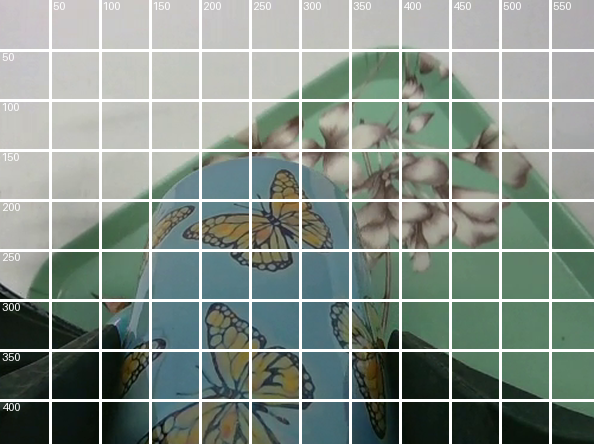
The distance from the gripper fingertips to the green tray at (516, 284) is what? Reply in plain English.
The distance separating the green tray at (516, 284) from the fingertips is 15.8 centimeters.
